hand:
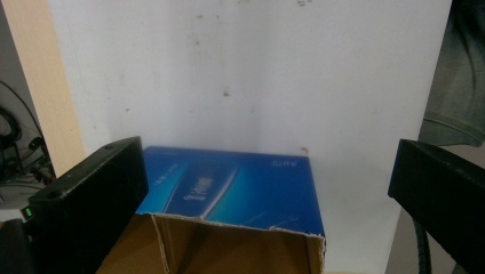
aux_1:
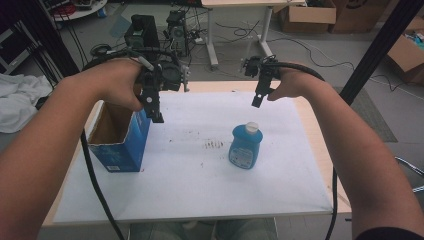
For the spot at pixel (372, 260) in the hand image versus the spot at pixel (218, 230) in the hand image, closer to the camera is the spot at pixel (218, 230) in the hand image.
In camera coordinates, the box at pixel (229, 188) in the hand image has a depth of 26.9 cm.
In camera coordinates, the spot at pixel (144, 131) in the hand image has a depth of 38.2 cm.
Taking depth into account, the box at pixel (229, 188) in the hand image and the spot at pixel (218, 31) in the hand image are 19.8 cm apart.
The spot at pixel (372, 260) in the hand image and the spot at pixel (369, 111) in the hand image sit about 25.5 cm from each other.
